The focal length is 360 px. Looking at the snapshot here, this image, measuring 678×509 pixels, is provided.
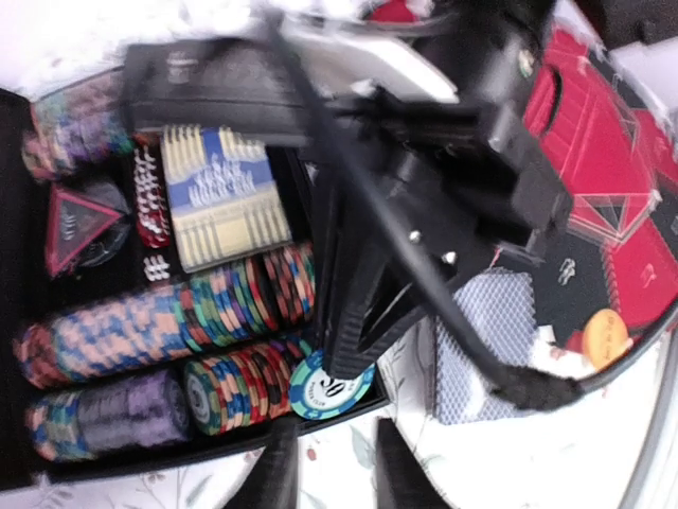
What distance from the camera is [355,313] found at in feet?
0.395

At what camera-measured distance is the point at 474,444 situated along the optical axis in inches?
7.61

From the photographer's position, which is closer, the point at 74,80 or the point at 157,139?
the point at 157,139

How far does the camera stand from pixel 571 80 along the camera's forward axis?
335 mm

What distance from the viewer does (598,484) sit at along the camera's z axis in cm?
18.5

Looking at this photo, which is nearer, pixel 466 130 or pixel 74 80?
pixel 466 130

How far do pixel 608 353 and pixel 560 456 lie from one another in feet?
0.286

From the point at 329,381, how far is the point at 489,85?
127mm

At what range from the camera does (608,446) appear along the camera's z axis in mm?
196

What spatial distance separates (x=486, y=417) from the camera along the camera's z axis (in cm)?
17.0

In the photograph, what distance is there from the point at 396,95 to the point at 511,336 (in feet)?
0.494

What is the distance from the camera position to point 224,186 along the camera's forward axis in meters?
0.206

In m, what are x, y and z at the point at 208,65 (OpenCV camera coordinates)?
(-0.028, -0.041, 0.069)

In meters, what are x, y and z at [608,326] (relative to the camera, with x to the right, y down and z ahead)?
(0.214, 0.060, 0.225)

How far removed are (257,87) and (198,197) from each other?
141 millimetres

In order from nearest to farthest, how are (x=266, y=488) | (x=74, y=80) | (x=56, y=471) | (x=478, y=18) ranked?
1. (x=266, y=488)
2. (x=478, y=18)
3. (x=56, y=471)
4. (x=74, y=80)

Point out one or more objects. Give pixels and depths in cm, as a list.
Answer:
- single teal chip (329, 393): 14.4 cm
- case (128, 467): 13.9 cm

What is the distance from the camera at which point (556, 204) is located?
0.099 meters
